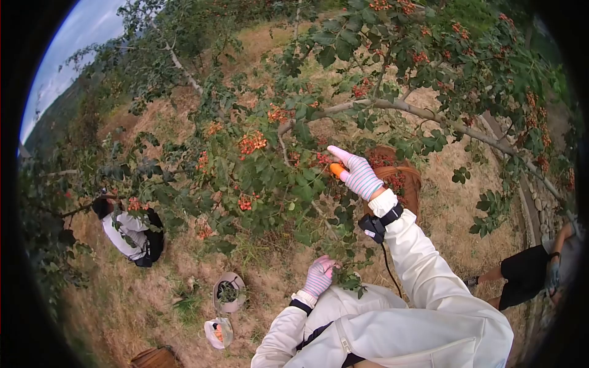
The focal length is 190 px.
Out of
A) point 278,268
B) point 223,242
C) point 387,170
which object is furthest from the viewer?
point 278,268

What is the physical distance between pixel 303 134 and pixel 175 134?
3016 millimetres

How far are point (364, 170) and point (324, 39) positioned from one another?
0.278 metres

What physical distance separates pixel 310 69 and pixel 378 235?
3419 millimetres

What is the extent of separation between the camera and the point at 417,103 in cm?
251.2

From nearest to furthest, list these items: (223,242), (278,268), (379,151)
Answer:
(223,242) < (379,151) < (278,268)

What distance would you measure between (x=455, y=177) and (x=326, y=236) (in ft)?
1.477

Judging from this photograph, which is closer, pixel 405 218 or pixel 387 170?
pixel 405 218

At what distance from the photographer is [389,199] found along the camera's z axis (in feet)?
1.177

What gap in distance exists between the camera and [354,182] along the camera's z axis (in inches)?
15.61

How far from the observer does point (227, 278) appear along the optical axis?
49.87 inches

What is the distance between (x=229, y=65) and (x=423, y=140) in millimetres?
4460

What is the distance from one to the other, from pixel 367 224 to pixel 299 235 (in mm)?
157

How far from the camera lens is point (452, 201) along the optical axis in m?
1.604

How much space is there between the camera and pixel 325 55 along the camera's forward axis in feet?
0.983

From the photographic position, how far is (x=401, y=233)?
1.102 feet

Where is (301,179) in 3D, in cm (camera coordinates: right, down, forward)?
(-0.6, -0.3, 46.5)

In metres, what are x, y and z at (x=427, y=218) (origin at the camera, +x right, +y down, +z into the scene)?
(1.117, 0.342, 1.424)

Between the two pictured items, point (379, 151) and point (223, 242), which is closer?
point (223, 242)

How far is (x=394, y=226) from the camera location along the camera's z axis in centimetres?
35.4

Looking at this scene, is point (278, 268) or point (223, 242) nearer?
point (223, 242)

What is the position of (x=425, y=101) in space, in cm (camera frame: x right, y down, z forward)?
(211.1, -137.8, 256.4)

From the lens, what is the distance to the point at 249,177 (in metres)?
0.375
